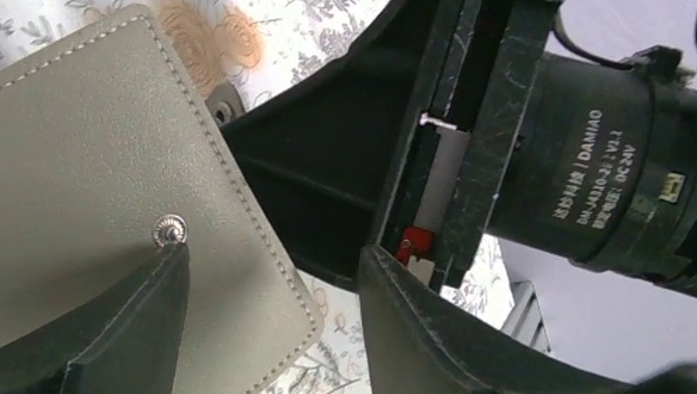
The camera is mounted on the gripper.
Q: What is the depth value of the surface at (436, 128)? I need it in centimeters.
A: 16.4 cm
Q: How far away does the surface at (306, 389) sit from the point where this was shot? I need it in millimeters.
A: 262 mm
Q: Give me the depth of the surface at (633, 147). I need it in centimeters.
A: 16.0 cm
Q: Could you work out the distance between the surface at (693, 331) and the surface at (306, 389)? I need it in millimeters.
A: 480 mm
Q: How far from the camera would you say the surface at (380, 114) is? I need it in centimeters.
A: 17.0 cm
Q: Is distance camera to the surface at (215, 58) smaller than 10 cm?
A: Nope
